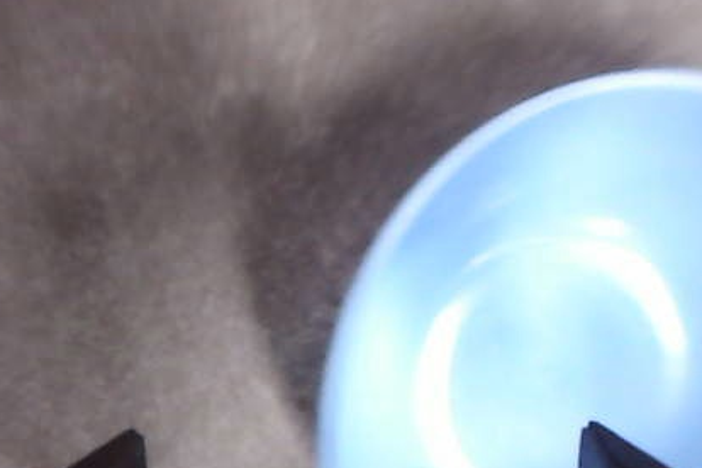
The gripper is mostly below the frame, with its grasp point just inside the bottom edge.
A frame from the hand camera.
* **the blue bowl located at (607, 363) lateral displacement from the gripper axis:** Right: 5.9 centimetres.
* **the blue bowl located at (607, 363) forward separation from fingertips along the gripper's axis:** 6.6 centimetres.
